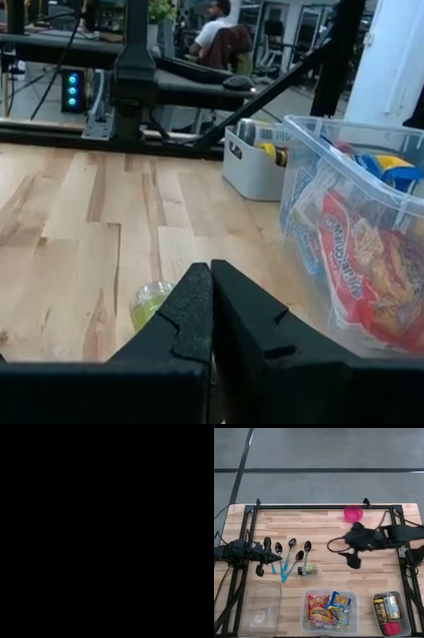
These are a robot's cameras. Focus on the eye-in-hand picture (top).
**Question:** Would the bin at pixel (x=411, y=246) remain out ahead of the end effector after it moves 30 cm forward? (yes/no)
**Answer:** No

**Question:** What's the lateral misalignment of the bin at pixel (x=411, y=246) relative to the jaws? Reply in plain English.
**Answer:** Best guess: 15.9 cm to the right.

